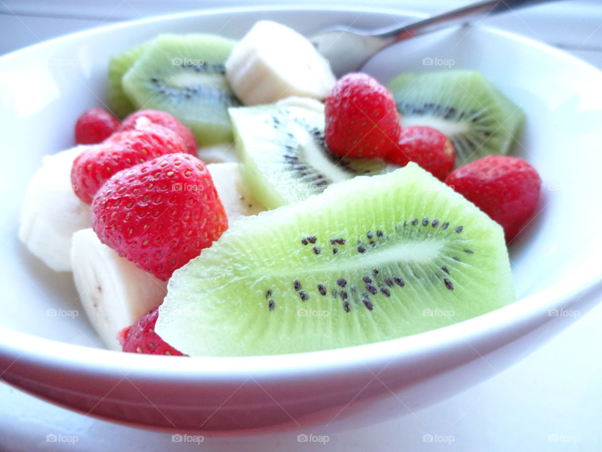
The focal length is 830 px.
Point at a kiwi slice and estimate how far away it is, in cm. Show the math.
Pixel: (341, 270)
Endpoints: (160, 311), (501, 235)
Size in the image = √((501 − 160)² + (311 − 235)²) = 349 px
Actual size ≈ 6.0 cm
Distance from the camera = focal length × actual size / size in the image = 830 × 6.0 / 349 = 14.3 cm
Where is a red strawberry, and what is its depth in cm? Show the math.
Pixel: (159, 213)
Endpoints: (93, 228), (219, 200)
Size in the image = √((219 − 93)² + (228 − 200)²) = 129 px
Actual size ≈ 2.3 cm
Distance from the camera = focal length × actual size / size in the image = 830 × 2.3 / 129 = 14.8 cm
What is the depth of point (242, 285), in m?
0.14
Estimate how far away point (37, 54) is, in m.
0.20
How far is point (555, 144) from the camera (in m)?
0.18
